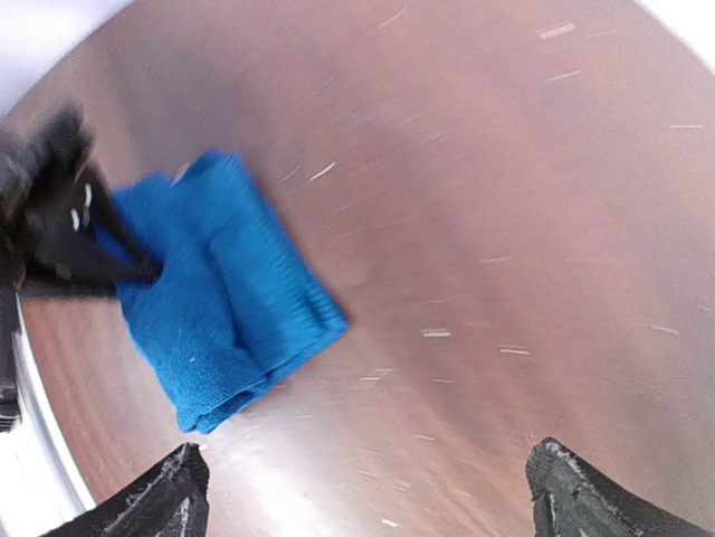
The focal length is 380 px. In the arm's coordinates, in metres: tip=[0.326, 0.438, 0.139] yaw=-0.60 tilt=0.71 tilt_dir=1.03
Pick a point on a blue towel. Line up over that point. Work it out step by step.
Blue towel: pixel (237, 312)
Spot straight below the gripper: (380, 422)
Offset right in the picture ≈ -0.082 m
Offset up in the picture ≈ 0.064 m
Picture right, in the arm's axes = (cos(yaw), sin(yaw)) = (cos(-0.60), sin(-0.60)) = (0.825, -0.565)
Picture up, in the arm's axes = (-sin(yaw), cos(yaw)) = (0.565, 0.825)
Move = offset right × picture right + offset up × picture up = -0.082 × (0.825, -0.565) + 0.064 × (0.565, 0.825) = (-0.031, 0.099) m
Target = tip + move = (0.326, 0.438) + (-0.031, 0.099) = (0.295, 0.537) m
Length of the move = √((-0.031)² + 0.099²) = 0.104 m
Lined up to begin with (within 0.02 m)? 0.104 ≥ 0.02, so no
